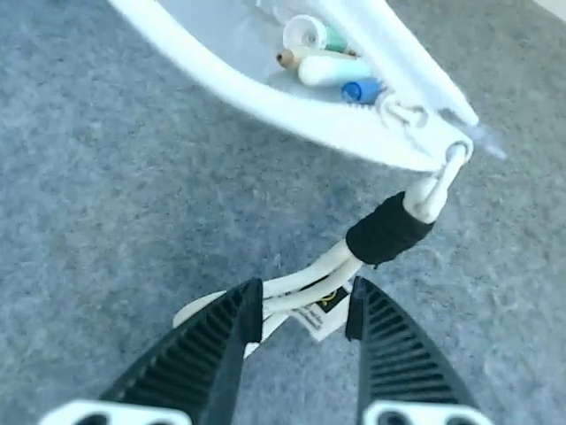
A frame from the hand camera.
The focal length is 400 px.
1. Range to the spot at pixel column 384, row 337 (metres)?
From where the picture was taken, the spot at pixel column 384, row 337 is about 0.099m away.
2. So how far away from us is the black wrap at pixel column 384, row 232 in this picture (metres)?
The camera sees the black wrap at pixel column 384, row 232 at a depth of 0.131m.
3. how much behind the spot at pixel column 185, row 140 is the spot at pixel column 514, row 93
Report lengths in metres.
The spot at pixel column 514, row 93 is more remote from the camera than the spot at pixel column 185, row 140 by 0.063m.
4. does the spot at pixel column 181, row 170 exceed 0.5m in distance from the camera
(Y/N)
N
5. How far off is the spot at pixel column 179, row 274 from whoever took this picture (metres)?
The image puts the spot at pixel column 179, row 274 at a depth of 0.184m.
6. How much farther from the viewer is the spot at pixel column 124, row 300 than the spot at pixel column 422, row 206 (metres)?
The extra depth of the spot at pixel column 124, row 300 over the spot at pixel column 422, row 206 is 0.054m.
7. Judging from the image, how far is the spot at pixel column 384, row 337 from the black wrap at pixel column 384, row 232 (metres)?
In the real scene, the spot at pixel column 384, row 337 and the black wrap at pixel column 384, row 232 are separated by 0.041m, point to point.
